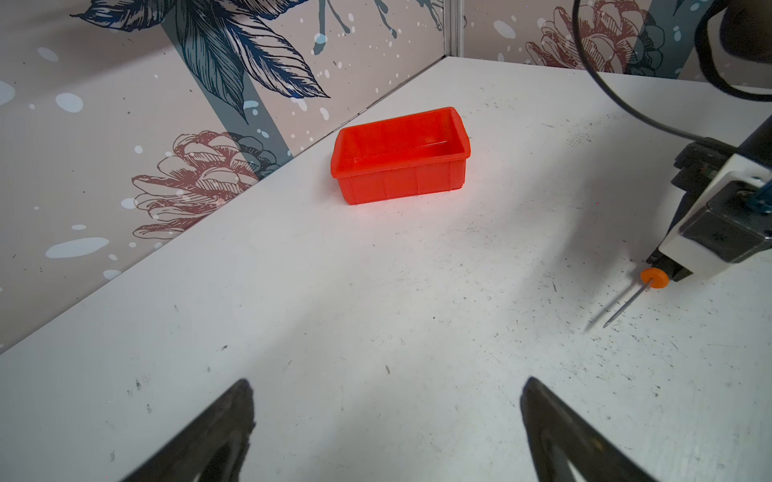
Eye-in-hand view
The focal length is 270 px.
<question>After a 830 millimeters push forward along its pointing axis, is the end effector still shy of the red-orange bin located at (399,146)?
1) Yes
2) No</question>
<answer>2) No</answer>
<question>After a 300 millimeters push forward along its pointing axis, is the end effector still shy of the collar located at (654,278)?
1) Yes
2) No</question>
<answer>2) No</answer>
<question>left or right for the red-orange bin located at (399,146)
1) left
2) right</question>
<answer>2) right</answer>
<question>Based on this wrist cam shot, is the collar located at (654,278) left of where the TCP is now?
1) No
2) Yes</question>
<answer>1) No</answer>
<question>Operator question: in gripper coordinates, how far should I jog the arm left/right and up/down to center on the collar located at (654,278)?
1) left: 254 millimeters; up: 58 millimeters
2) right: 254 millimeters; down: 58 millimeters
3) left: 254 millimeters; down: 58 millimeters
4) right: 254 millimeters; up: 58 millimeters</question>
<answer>2) right: 254 millimeters; down: 58 millimeters</answer>
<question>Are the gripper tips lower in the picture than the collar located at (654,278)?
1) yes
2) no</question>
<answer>1) yes</answer>
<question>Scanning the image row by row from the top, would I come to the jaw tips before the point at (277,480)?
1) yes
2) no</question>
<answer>1) yes</answer>
